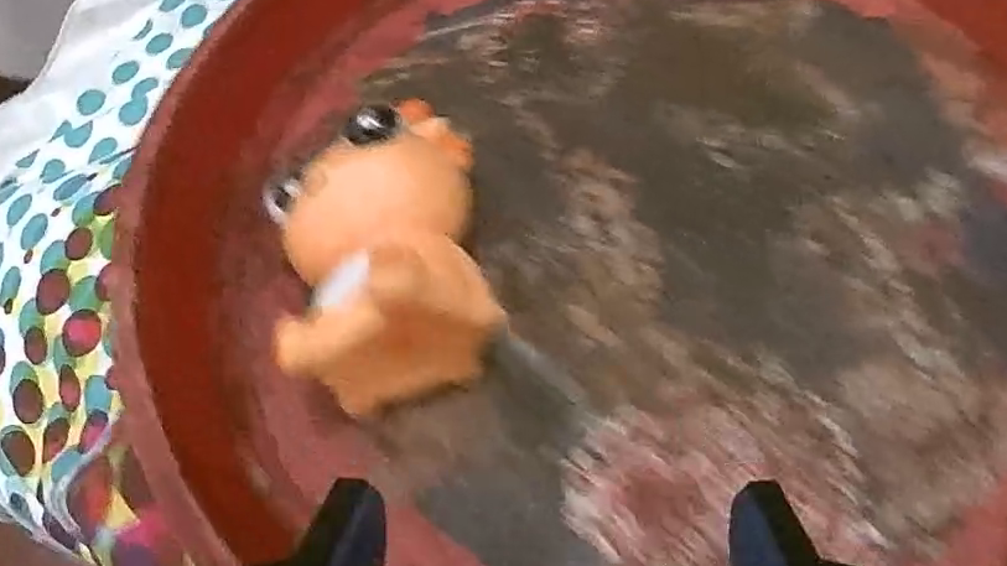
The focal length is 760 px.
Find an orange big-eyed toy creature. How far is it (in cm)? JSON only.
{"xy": [398, 320], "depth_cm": 16.1}
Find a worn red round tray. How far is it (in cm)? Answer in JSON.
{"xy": [825, 213], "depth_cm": 22.4}
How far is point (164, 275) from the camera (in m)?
0.189
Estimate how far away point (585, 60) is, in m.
0.259
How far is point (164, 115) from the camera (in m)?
0.203
